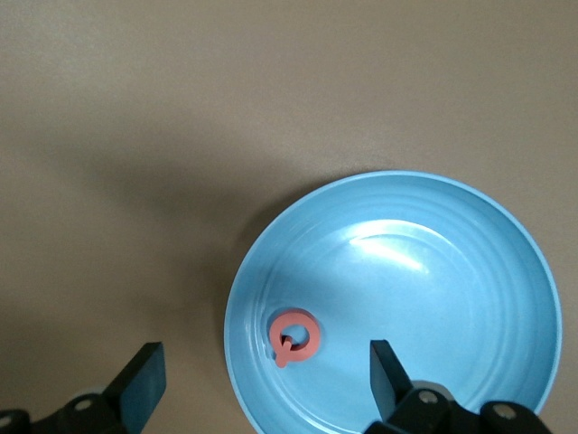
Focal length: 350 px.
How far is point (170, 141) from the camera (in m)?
0.217
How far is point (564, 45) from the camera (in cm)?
21.4
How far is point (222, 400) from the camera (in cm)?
23.2
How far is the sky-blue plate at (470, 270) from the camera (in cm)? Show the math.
Real size ~ 19.0 cm
Edges: (224, 319), (554, 281)
Apparent size = sqrt((554 - 224)**2 + (319 - 281)**2) = 332 px
Distance = focal length * real size / apparent size = 350 * 19.0 / 332 = 20.0 cm
